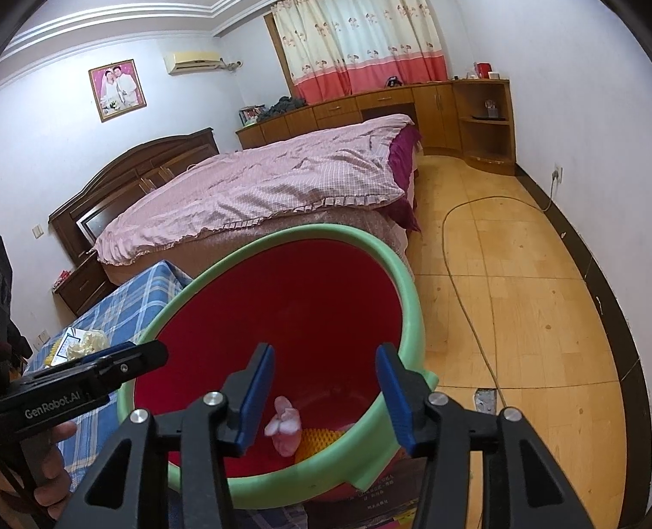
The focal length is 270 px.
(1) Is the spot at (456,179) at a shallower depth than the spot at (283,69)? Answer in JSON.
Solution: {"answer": true}
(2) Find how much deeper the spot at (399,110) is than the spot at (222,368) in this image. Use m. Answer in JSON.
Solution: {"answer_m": 2.11}
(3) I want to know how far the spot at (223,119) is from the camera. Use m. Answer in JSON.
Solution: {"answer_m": 2.92}
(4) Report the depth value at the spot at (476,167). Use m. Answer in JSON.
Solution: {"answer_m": 1.92}
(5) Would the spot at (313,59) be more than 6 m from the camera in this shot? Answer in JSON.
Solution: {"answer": false}
